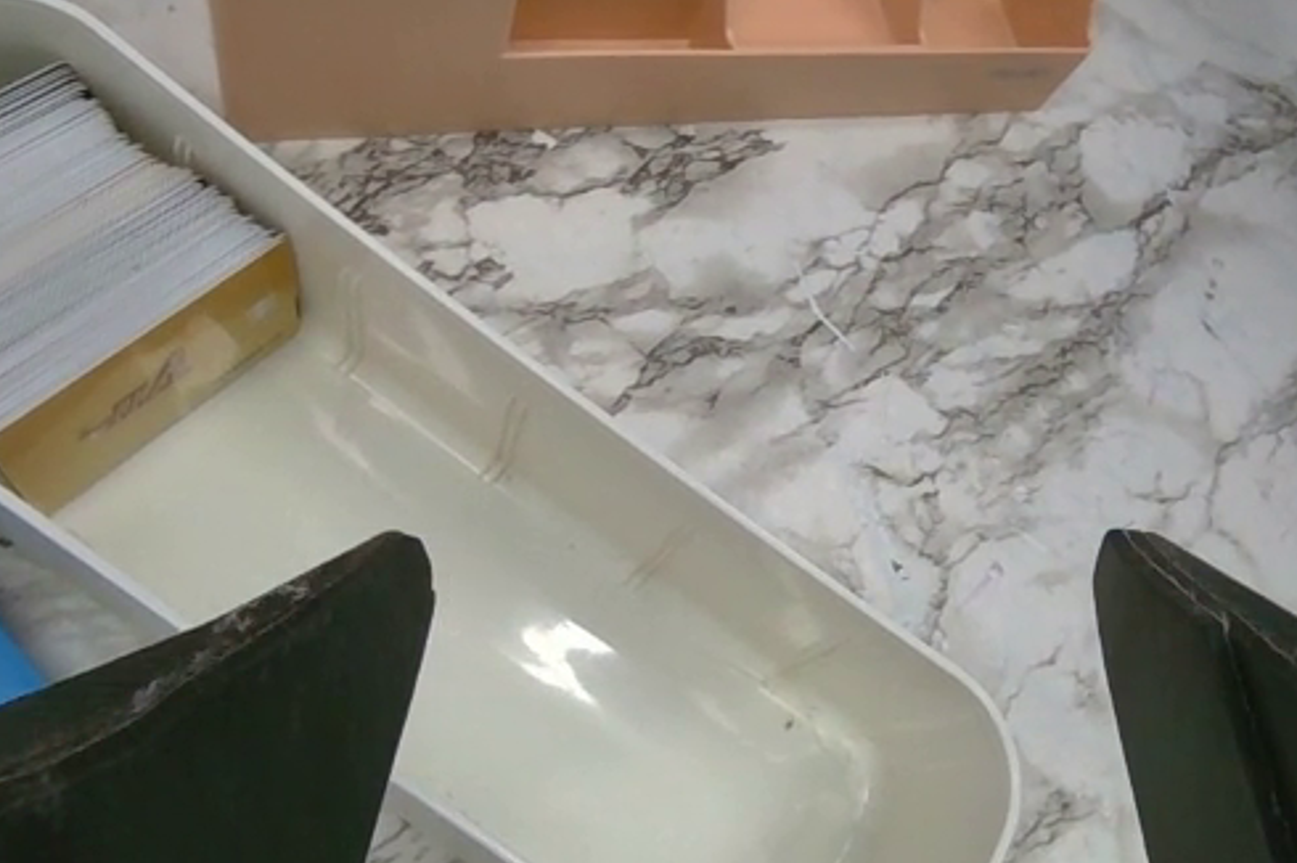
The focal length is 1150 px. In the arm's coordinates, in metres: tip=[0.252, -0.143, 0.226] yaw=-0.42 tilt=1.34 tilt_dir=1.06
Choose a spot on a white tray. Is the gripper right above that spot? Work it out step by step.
White tray: at (708, 755)
Spot straight below the gripper: (534, 782)
Error right in the picture ≈ 0.051 m
Error up in the picture ≈ 0.009 m
Picture right, in the arm's axes = (cos(yaw), sin(yaw)) = (cos(-0.42), sin(-0.42)) = (0.913, -0.408)
Picture up, in the arm's axes = (-sin(yaw), cos(yaw)) = (0.408, 0.913)
Move = error right · picture right + error up · picture up = 0.051 · (0.913, -0.408) + 0.009 · (0.408, 0.913) = (0.050, -0.013) m
Goal = tip + move = (0.252, -0.143) + (0.050, -0.013) = (0.302, -0.156) m
Length of the move = √(0.050² + (-0.013)²) = 0.052 m
Lined up (within 0.02 m)? 0.052 ≥ 0.02, so no
